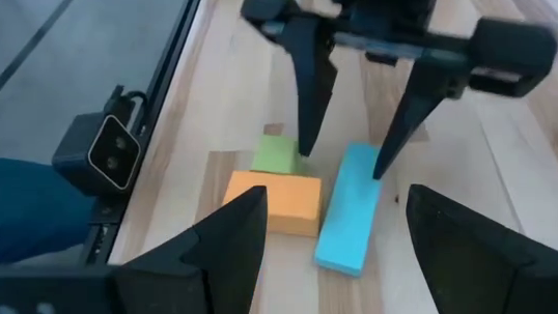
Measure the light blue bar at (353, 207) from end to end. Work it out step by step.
Physical size ≈ 9.0 cm
Edges: (335, 270), (371, 146)
Size in pixels = √((371 − 335)² + (270 − 146)²) = 129 px
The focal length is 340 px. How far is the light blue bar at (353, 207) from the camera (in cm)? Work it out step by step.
Distance = focal length × physical size ÷ size in pixels = 340 × 9.0 ÷ 129 = 23.7 cm
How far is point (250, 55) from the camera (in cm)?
34.8
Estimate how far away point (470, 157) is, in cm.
25.4
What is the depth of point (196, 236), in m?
0.071
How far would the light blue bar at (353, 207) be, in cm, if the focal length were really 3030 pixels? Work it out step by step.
Distance = focal length × physical size ÷ size in pixels = 3030 × 9.0 ÷ 129 = 211.4 cm
